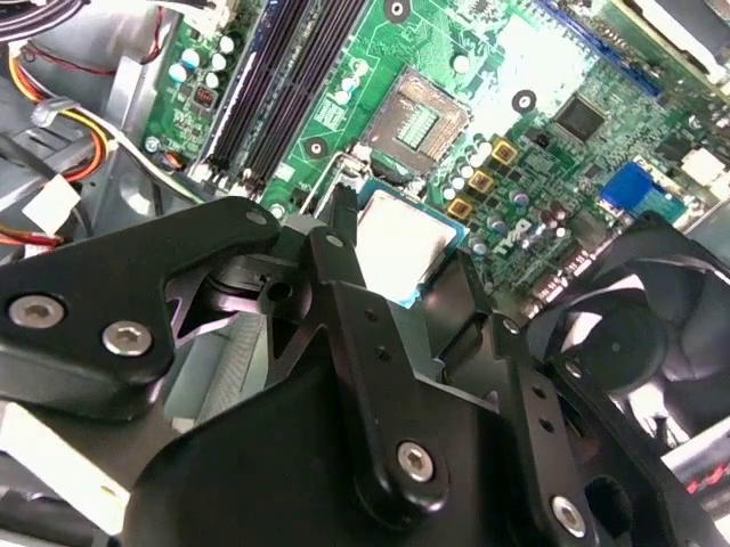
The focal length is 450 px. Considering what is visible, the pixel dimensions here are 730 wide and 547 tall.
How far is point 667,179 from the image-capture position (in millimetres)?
233

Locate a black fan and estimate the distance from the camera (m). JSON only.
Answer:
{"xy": [639, 332], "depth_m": 0.174}

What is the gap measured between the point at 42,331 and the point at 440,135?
20.1 cm

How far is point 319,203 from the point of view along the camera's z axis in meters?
0.244

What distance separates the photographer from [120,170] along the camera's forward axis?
254 millimetres

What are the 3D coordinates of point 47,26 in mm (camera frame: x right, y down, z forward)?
(-115, -89, 163)

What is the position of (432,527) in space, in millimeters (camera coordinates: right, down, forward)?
(10, 37, 64)

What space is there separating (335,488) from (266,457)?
1.1 centimetres

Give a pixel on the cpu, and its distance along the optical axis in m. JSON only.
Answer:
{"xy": [403, 242], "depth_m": 0.152}

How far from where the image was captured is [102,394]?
62mm

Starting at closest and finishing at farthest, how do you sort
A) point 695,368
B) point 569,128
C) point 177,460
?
point 177,460
point 695,368
point 569,128

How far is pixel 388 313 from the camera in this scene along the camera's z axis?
0.093m

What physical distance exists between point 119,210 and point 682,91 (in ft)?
0.948

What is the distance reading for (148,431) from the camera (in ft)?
0.218

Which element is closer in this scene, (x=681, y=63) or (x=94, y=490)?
(x=94, y=490)

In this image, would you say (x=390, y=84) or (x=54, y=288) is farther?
(x=390, y=84)

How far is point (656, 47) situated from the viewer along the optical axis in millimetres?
146

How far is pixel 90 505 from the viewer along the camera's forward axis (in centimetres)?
6.2

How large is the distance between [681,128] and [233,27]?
0.224 m
